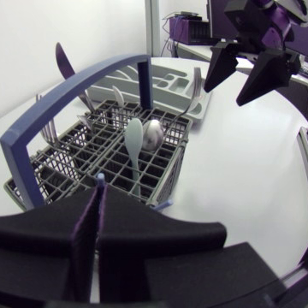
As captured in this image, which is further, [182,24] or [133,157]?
[182,24]

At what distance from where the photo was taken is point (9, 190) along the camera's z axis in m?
0.16

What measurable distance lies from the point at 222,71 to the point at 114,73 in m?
0.44

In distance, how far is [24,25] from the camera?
0.44m

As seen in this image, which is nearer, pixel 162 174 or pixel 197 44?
pixel 162 174

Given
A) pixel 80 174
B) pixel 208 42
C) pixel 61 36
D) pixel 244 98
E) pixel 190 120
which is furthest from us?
pixel 208 42

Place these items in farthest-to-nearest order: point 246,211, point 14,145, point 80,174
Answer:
point 246,211 > point 80,174 > point 14,145

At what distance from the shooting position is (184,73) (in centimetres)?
65.2

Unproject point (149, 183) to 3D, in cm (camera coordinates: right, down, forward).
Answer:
(-0.4, 3.0, 19.9)

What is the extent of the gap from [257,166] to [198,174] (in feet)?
0.48

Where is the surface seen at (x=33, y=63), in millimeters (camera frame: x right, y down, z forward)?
(-419, -330, 538)

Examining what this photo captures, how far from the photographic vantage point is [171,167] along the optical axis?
0.20m

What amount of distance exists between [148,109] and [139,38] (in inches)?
46.92

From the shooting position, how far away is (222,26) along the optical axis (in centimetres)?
107.4

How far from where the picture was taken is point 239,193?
331mm

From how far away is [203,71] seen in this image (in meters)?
0.81

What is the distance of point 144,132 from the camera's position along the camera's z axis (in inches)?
8.56

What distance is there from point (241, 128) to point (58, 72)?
0.70 metres

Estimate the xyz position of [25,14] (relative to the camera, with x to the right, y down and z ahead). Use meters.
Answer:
(-0.401, -0.479, 0.419)

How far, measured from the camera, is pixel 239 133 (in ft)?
1.54

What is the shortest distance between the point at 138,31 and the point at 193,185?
1.24 m

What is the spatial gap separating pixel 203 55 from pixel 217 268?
125.9 centimetres

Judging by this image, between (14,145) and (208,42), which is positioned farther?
(208,42)
